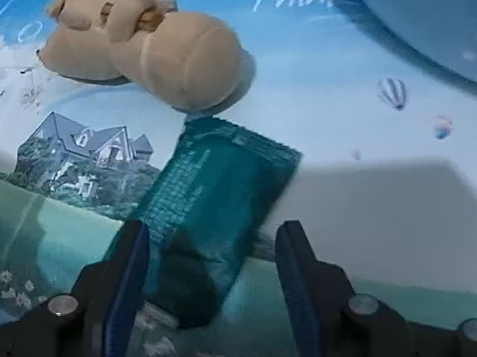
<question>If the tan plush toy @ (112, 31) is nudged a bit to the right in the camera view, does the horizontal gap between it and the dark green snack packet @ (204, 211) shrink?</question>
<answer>yes</answer>
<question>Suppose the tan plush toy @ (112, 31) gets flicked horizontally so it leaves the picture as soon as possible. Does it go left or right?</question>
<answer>left</answer>
